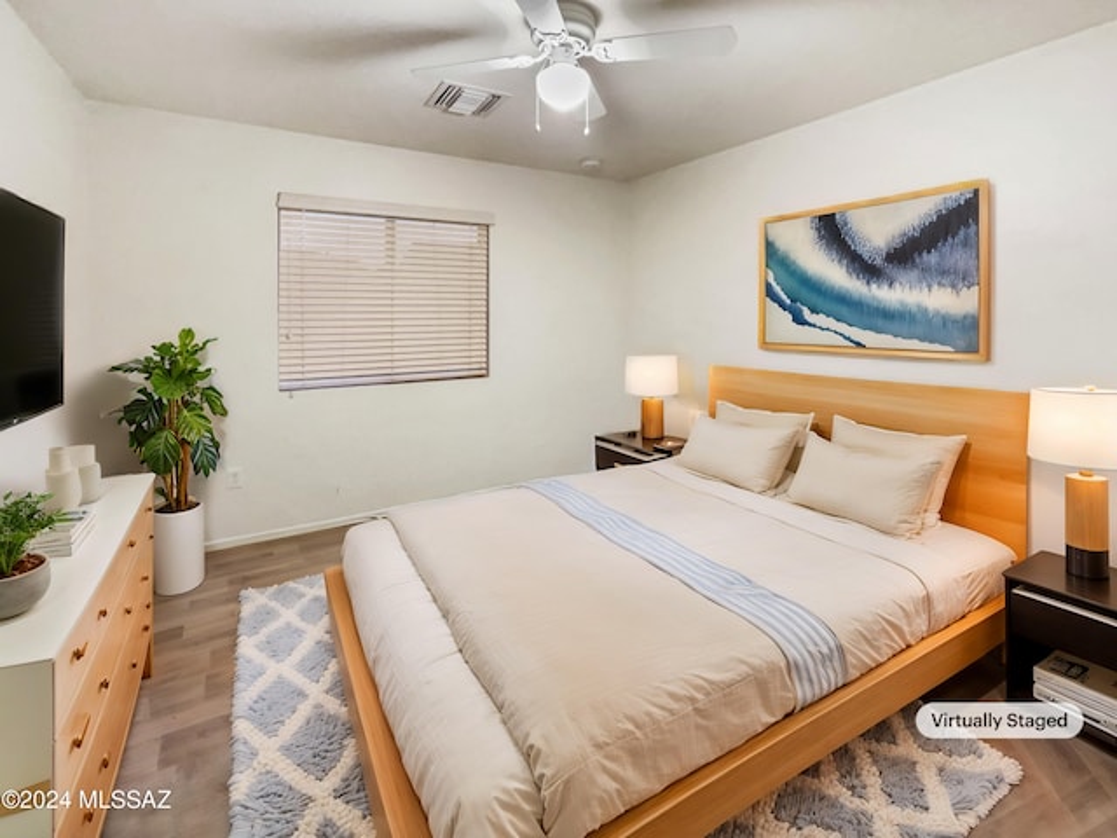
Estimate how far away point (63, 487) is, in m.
1.99
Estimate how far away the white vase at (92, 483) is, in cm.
221.7
